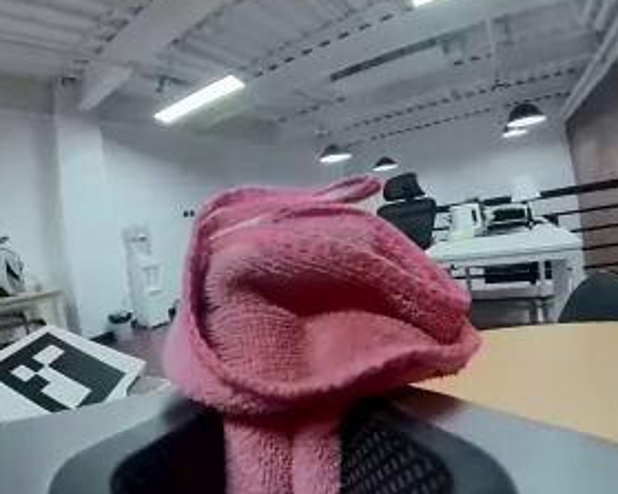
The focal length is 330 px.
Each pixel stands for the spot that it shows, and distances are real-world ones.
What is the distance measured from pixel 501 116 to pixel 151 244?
5.662 m

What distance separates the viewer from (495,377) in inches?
19.98

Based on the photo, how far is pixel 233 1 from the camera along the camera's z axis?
2384mm

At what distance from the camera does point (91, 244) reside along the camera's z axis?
3288 millimetres

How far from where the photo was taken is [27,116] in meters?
2.759

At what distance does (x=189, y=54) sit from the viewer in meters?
3.116

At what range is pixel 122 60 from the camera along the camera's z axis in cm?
248.0

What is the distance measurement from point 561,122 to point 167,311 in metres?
6.561

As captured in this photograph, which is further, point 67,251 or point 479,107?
point 479,107

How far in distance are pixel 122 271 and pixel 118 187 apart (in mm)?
1067

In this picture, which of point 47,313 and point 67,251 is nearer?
point 47,313

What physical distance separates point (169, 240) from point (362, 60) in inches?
132.76

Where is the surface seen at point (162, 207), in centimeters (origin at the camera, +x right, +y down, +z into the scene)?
(-200.6, -52.6, 431.8)

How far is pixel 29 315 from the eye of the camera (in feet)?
7.487

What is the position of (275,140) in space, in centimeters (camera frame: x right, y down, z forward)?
(-60.1, -193.9, 586.8)

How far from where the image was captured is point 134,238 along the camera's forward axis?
382.3cm

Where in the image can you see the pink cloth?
(302, 315)

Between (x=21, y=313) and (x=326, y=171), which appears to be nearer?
(x=21, y=313)
